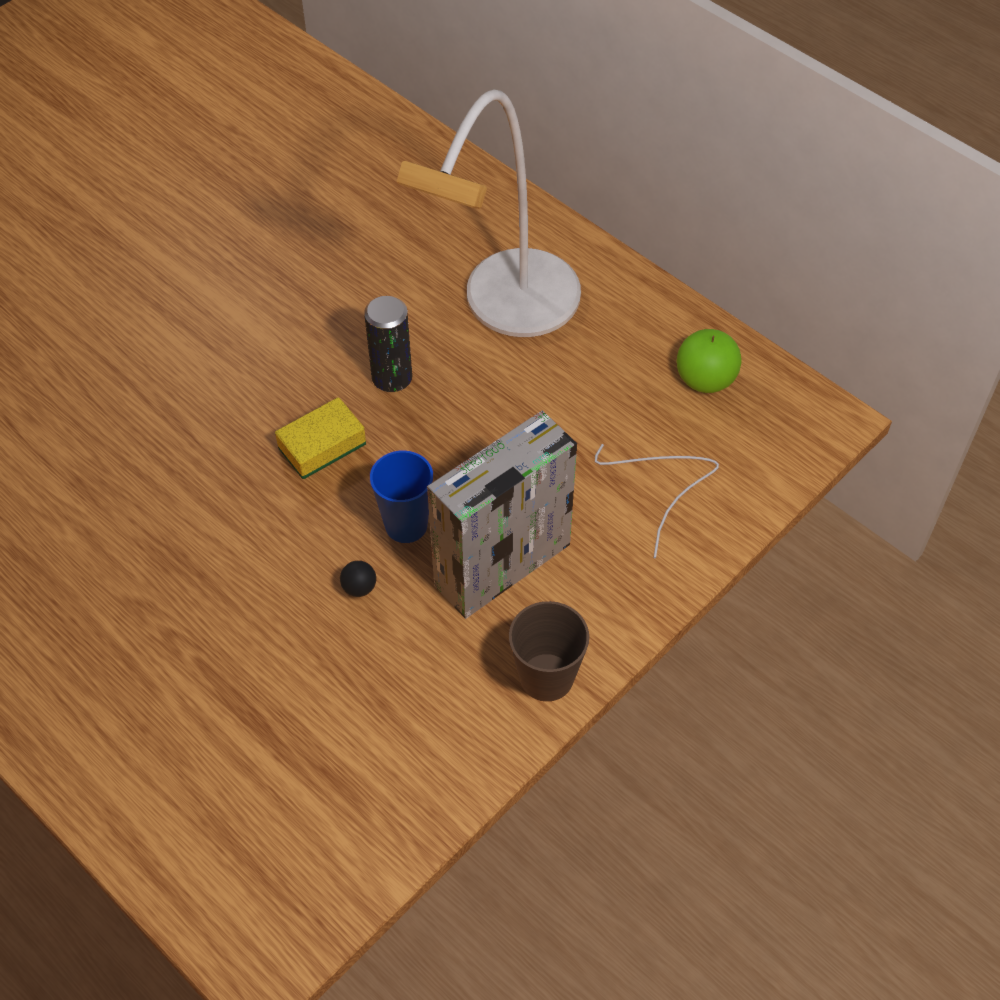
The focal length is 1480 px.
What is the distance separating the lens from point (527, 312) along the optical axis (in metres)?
1.97

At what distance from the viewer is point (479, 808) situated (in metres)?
1.59

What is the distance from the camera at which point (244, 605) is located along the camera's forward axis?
1732mm

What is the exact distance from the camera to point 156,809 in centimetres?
158.9

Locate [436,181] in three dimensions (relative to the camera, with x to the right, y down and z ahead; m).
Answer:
(-0.066, -0.333, 1.543)

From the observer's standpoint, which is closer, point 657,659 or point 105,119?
point 657,659

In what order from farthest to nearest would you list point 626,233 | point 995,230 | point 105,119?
point 626,233
point 105,119
point 995,230

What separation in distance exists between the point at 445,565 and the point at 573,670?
19.4 cm

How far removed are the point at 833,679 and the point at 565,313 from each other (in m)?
0.88

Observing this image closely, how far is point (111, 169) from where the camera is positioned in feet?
7.04

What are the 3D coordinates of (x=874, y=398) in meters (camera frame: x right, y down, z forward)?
(0.608, -0.165, 2.396)

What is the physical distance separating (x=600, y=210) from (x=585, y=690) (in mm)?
1195

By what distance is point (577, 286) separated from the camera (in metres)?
1.99

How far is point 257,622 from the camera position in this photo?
67.67 inches

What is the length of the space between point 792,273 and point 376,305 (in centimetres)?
82.4

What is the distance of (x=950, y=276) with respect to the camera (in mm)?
2109

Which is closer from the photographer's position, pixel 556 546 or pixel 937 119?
pixel 556 546
